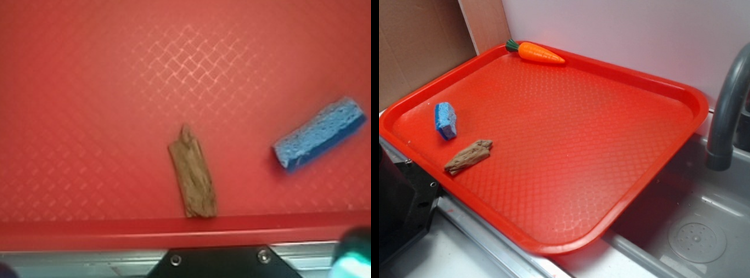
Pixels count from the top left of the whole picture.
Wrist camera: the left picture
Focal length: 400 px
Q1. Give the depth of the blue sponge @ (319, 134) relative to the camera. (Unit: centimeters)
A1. 27.2

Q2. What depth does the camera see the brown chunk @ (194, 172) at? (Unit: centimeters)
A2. 28.0

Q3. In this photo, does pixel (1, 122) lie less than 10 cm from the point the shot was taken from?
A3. nope

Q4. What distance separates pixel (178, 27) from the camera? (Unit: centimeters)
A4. 29.3

